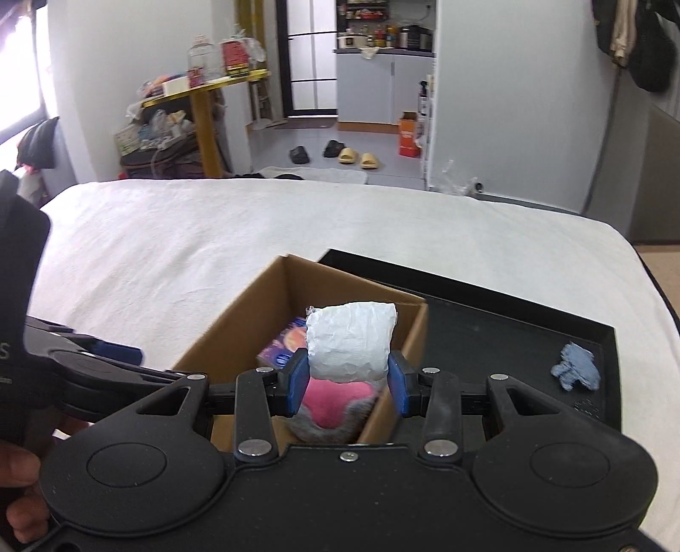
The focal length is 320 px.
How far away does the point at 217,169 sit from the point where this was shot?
114.5 centimetres
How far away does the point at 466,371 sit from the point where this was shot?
30.7 centimetres
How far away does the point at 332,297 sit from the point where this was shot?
30.3 centimetres
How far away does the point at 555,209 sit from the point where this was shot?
140.6 centimetres
